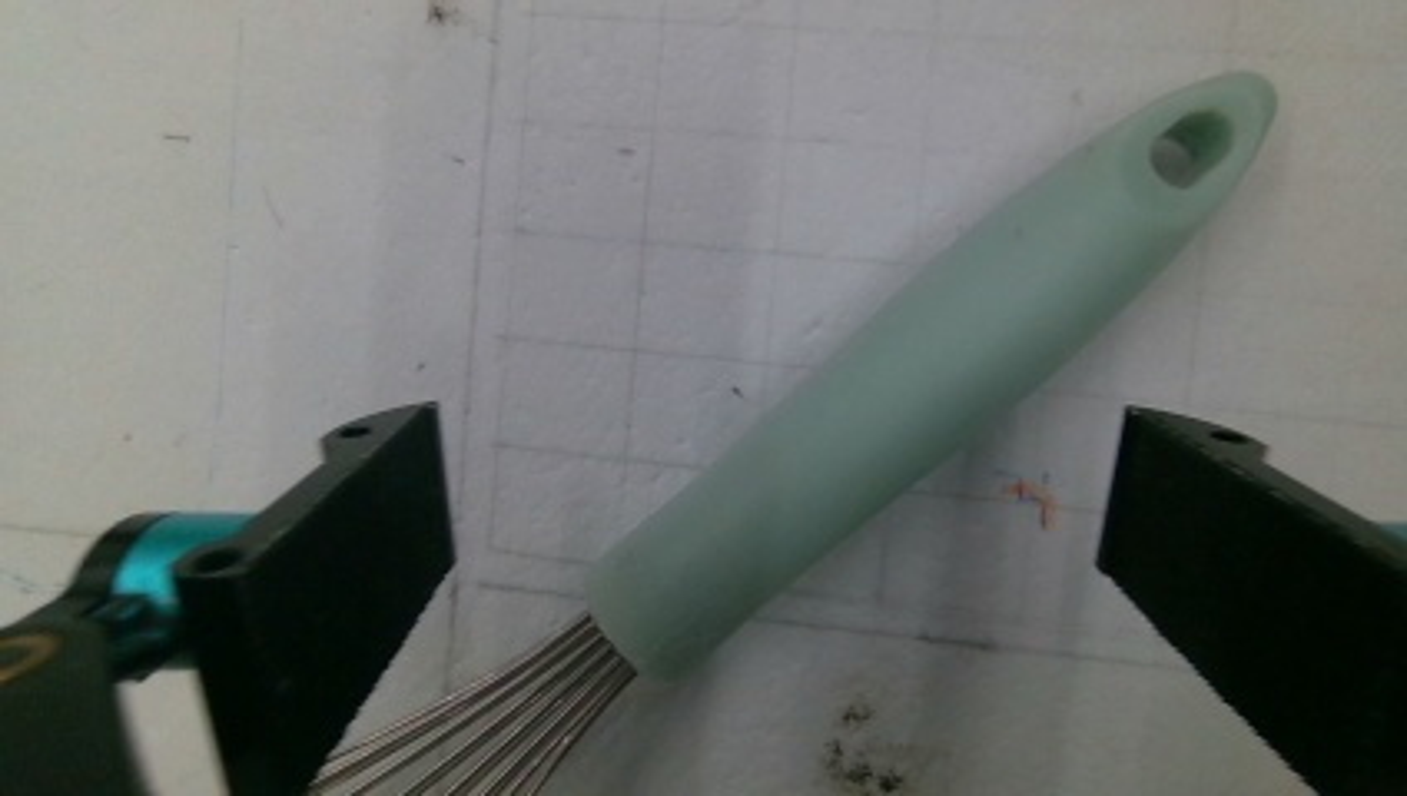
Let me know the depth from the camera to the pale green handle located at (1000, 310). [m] Somewhere near 0.10 metres.
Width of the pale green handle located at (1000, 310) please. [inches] It measures about 1 inch.
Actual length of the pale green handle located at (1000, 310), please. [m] Approximately 0.13 metres.
